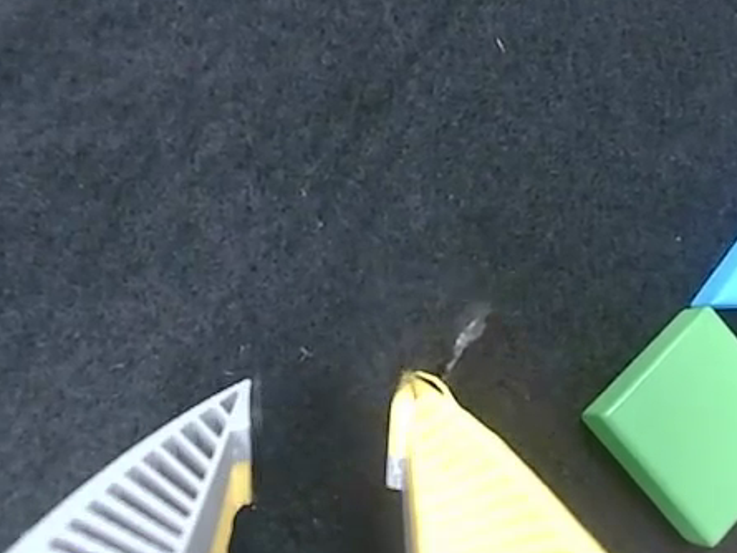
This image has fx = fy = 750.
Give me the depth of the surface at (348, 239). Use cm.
15.1 centimeters
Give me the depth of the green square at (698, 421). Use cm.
15.6 centimeters
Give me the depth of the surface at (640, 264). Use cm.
16.7 centimeters
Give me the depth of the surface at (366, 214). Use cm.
15.2 centimeters
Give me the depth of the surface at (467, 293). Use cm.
15.5 centimeters
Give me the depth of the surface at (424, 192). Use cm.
15.7 centimeters
